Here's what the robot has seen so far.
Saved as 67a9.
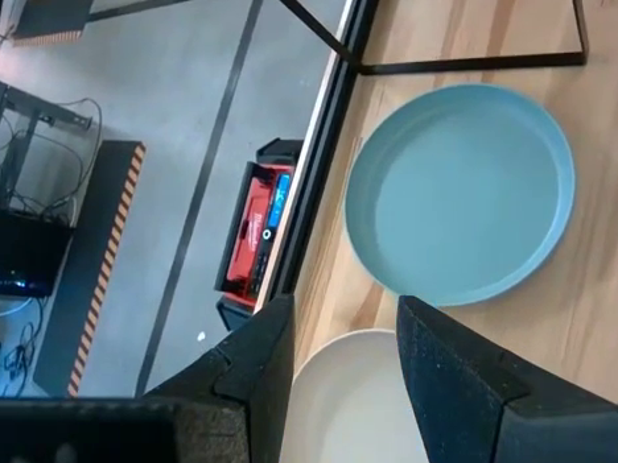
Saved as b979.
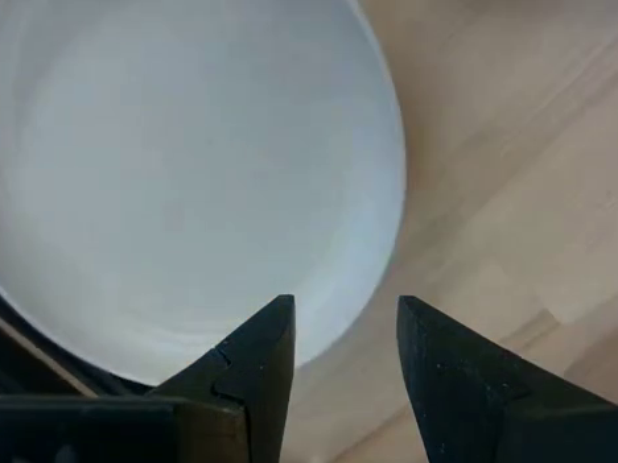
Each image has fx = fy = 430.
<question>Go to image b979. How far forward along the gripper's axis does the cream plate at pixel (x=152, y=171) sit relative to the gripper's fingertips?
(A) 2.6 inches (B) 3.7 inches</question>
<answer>B</answer>
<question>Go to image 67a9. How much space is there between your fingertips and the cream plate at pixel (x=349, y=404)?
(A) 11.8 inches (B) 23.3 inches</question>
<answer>A</answer>
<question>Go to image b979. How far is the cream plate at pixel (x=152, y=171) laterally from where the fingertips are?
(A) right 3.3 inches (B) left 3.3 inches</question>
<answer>B</answer>
